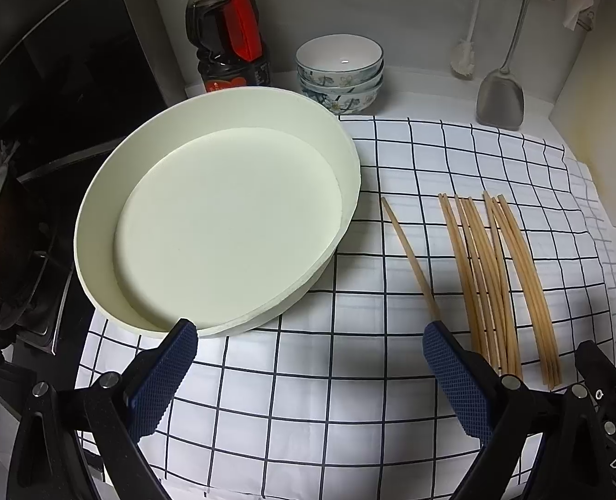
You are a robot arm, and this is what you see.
(1) The dark sauce bottle at pixel x=228, y=27 or the spot at pixel x=515, y=178: which one is farther away from the camera?
Solution: spot at pixel x=515, y=178
(2) What's the 3D distance the round cream tray at pixel x=219, y=220 to the dark sauce bottle at pixel x=228, y=27? (in cm) Digits only.
Solution: 23.9
(3) Estimate, in the real 3D scene, the distance from the spot at pixel x=427, y=256 to the spot at pixel x=335, y=483. (in cm) Digits only.
Solution: 23.0
(4) What's the camera depth reading for the spot at pixel x=280, y=51? (in cm) Digits only.
Solution: 36.0
(5) Less than 20 cm between the lens and the round cream tray at pixel x=219, y=220? (Y/N)
Solution: N
(6) State how much farther from the camera the spot at pixel x=283, y=197 is than the spot at pixel x=335, y=483. (in cm) Digits only.
Solution: 11.0
(7) which of the spot at pixel x=427, y=256 and the spot at pixel x=396, y=137 does the camera see from farther away
Solution: spot at pixel x=396, y=137
